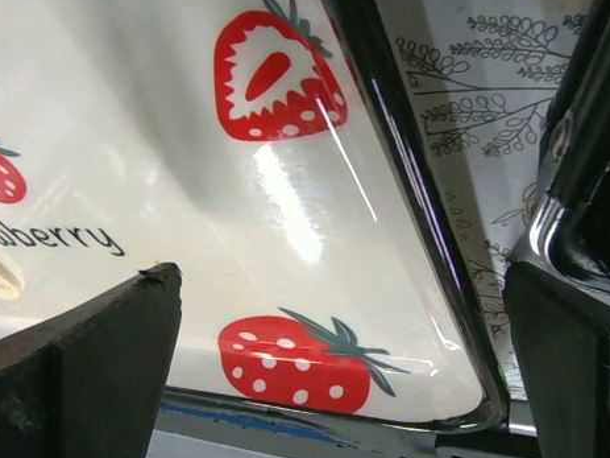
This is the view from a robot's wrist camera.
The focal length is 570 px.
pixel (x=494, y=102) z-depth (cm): 10.9
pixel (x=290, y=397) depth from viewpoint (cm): 24.9
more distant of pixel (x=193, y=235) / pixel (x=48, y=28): pixel (x=193, y=235)
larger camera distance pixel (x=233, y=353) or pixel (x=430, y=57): pixel (x=233, y=353)
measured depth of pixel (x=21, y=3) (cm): 12.5
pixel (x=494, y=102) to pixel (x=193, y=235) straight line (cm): 10.7
